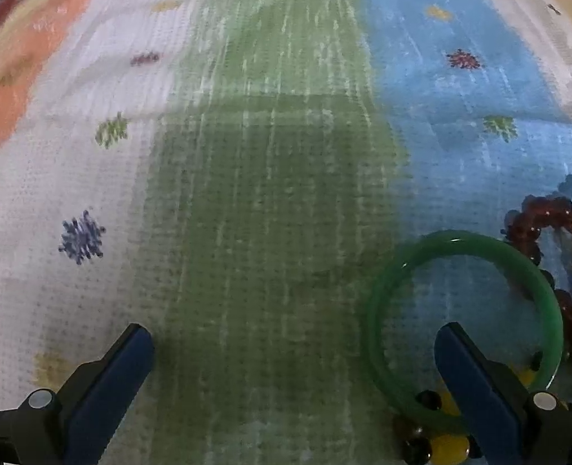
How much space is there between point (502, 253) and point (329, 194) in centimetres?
7.3

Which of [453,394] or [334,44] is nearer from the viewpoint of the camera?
[453,394]

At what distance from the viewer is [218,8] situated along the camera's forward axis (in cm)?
19.3

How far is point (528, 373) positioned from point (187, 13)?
0.886ft

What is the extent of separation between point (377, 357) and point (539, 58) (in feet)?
0.735

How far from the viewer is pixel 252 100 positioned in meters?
0.156

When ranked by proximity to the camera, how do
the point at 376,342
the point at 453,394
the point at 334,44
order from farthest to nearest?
1. the point at 334,44
2. the point at 376,342
3. the point at 453,394

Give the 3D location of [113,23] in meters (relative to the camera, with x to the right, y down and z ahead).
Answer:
(-0.127, -0.152, 0.196)

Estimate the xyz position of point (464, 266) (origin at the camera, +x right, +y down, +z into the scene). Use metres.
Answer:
(0.068, 0.013, 0.120)

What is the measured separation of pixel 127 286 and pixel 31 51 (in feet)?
0.782

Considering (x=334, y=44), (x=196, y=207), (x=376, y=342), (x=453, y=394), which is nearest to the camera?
(x=453, y=394)

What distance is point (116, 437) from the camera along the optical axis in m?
0.094

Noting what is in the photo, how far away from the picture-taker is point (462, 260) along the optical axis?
12.1cm

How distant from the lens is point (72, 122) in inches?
6.17

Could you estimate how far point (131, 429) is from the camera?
0.315ft

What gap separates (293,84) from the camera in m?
0.159

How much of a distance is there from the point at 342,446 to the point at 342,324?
1.65 inches

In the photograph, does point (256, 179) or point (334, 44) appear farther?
point (334, 44)

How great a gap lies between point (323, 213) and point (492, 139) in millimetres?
93

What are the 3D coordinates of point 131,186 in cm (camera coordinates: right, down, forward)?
(-6.7, -2.0, 13.9)

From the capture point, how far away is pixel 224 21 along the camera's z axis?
0.186m

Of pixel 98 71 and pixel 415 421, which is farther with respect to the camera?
pixel 98 71

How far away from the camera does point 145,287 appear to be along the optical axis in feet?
0.393
